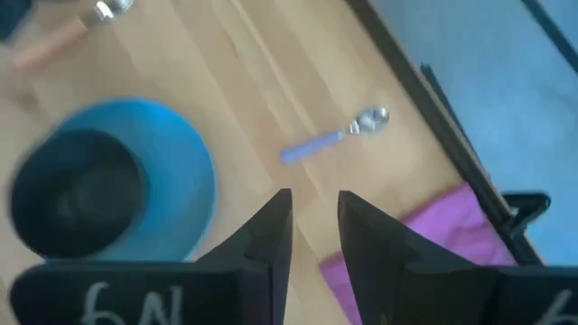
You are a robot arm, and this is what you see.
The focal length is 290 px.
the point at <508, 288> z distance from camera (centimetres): 4
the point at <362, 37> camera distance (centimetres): 46
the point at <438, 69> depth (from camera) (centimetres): 129
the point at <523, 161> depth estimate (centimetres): 124
